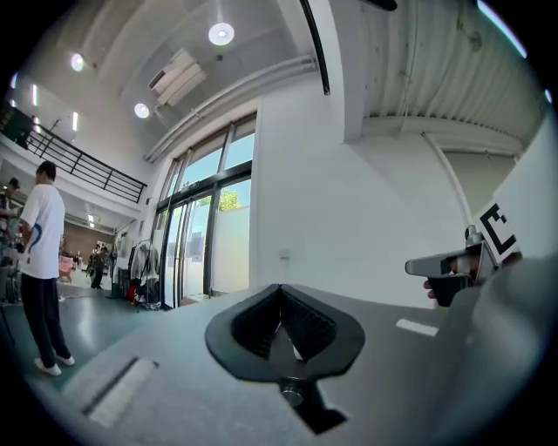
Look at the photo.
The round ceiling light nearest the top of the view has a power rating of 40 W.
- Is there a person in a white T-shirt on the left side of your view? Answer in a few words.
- Yes, there is.
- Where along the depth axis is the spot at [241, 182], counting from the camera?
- 2.14 m
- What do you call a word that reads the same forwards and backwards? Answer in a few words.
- A palindrome.
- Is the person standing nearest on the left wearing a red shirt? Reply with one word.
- No
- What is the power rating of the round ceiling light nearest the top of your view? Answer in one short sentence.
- Its power rating is 40 W.
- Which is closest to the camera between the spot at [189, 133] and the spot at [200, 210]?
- The spot at [200, 210]
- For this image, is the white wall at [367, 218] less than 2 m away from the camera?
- Yes
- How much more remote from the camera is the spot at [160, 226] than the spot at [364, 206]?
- 1.81 m
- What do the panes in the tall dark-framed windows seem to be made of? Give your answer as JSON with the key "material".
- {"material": "glass"}
